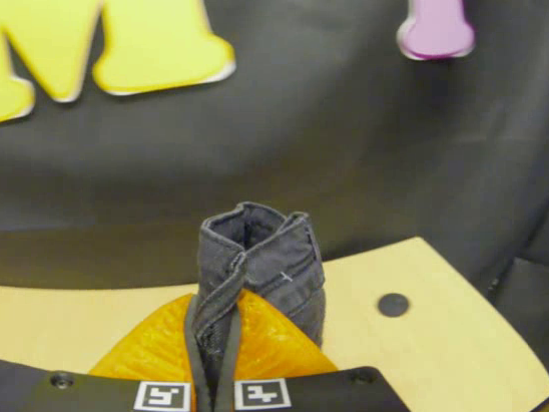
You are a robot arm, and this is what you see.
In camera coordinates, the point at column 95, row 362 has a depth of 24.4 centimeters.
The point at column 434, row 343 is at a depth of 27.6 centimeters.
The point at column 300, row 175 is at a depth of 35.9 centimeters.
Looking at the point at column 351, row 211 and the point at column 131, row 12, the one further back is the point at column 351, row 211.
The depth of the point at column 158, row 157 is 29.9 centimeters.
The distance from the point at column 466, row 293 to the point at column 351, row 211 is 20.0 centimeters.
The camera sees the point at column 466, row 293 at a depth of 33.3 centimeters.
